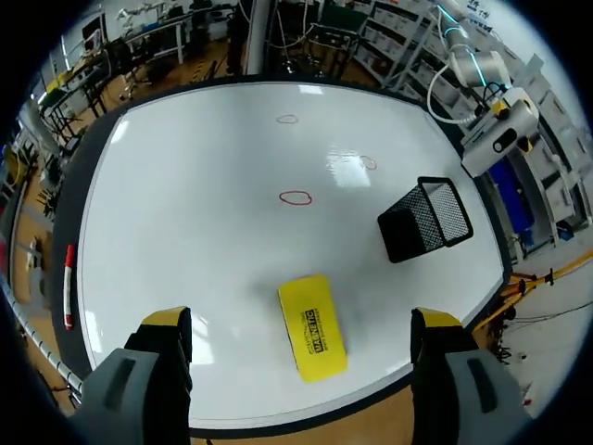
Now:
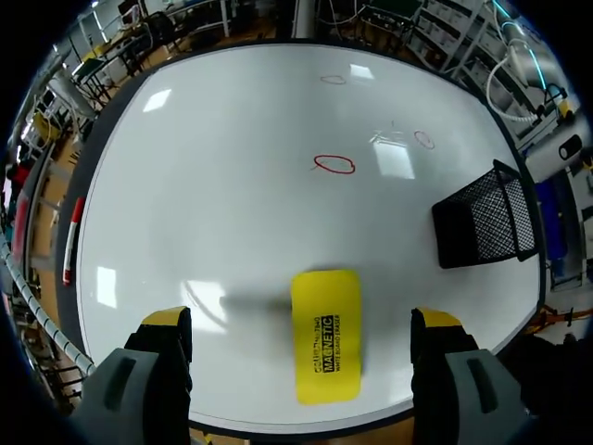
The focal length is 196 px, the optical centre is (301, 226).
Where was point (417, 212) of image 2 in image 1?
[365, 223]
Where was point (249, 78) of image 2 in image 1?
[216, 123]
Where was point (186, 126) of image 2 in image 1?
[168, 173]
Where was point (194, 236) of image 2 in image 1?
[195, 268]
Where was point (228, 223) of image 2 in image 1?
[221, 254]
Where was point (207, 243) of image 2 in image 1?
[207, 272]
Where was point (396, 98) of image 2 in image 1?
[342, 127]
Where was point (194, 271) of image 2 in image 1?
[200, 296]
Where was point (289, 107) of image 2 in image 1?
[254, 150]
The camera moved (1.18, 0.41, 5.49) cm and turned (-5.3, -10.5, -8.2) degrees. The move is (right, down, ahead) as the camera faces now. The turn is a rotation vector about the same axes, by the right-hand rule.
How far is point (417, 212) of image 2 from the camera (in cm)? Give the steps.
In image 1: (365, 223)
Lens distortion: too large to triangulate
Estimated depth ≈ 17.7 cm
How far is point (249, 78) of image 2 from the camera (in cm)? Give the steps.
In image 1: (216, 123)
Lens distortion: too large to triangulate
Estimated depth ≈ 21.9 cm
